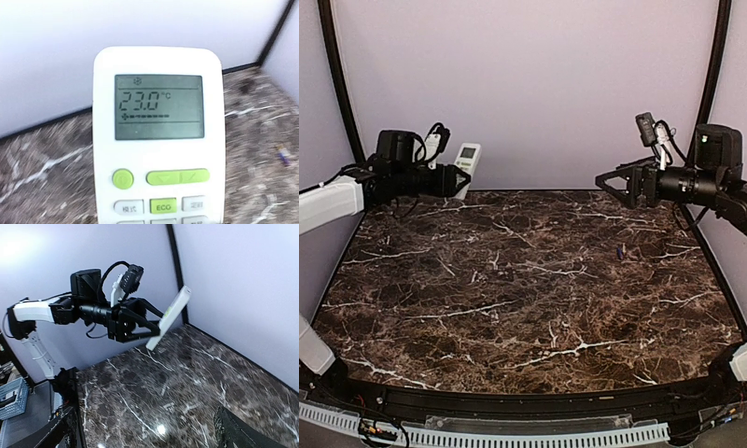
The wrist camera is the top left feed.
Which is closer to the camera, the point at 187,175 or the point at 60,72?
the point at 187,175

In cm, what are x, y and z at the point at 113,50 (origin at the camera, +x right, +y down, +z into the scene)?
(-1.5, -2.6, 8.7)

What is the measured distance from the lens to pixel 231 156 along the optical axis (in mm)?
442

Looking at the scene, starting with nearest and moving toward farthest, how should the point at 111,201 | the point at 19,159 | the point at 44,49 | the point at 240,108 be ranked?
1. the point at 111,201
2. the point at 44,49
3. the point at 19,159
4. the point at 240,108

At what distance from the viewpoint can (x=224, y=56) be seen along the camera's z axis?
642 millimetres

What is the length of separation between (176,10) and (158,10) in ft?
0.16

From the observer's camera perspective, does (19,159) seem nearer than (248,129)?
Yes

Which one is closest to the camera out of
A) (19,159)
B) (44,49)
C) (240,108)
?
(44,49)

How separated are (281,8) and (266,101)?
35.6 cm

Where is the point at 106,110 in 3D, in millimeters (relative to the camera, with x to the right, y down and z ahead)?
(-17, -1, 84)

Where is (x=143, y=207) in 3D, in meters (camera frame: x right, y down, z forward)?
(-0.002, 0.038, 0.080)

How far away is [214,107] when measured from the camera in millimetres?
87

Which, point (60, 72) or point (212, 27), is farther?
point (212, 27)

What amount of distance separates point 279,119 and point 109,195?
63.0cm

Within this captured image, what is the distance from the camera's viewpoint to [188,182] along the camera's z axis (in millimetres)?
82

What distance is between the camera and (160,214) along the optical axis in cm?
8.0

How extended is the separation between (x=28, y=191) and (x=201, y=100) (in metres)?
0.36

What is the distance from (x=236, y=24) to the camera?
1.815 ft

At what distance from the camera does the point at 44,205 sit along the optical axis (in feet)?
1.02

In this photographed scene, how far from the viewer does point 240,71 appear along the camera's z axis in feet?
2.29

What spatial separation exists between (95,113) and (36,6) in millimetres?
292

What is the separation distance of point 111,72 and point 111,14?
12.55 inches

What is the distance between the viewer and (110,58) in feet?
0.28
